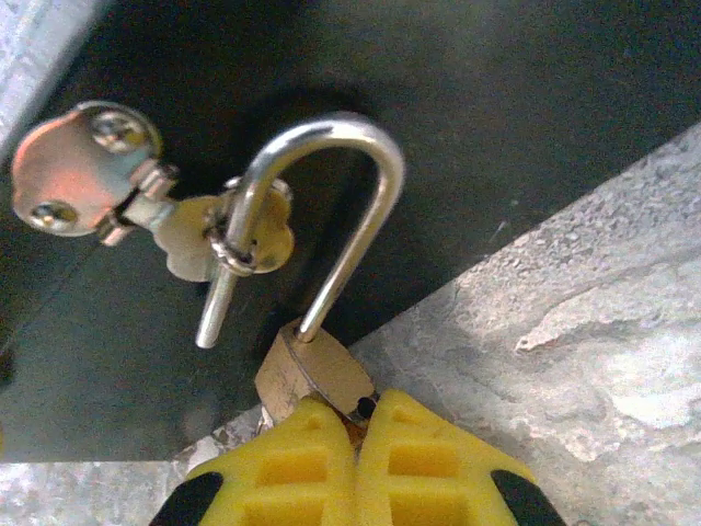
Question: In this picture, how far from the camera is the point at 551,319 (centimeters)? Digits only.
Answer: 8.7

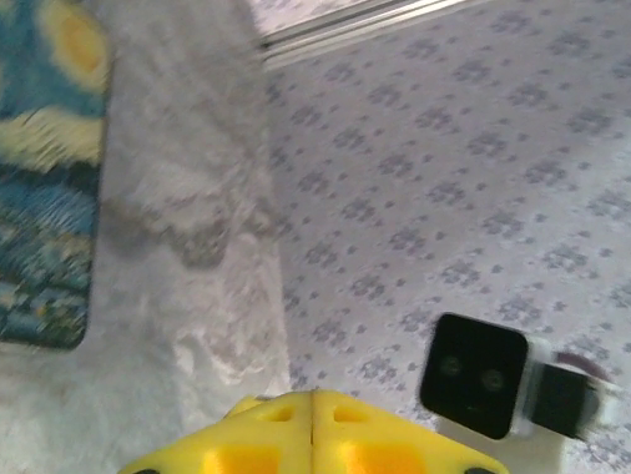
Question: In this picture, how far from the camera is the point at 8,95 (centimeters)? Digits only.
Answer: 20.1

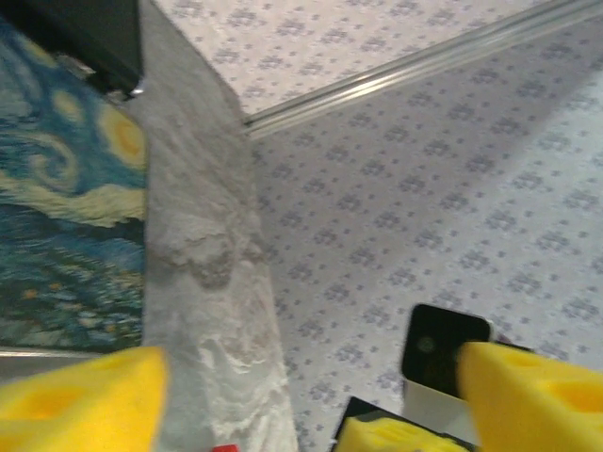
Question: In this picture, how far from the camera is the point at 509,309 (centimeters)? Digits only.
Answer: 62.0

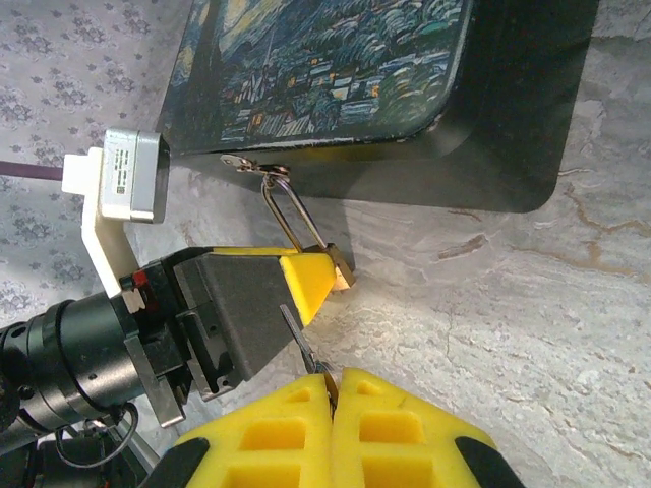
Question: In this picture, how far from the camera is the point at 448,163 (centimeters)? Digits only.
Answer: 12.4

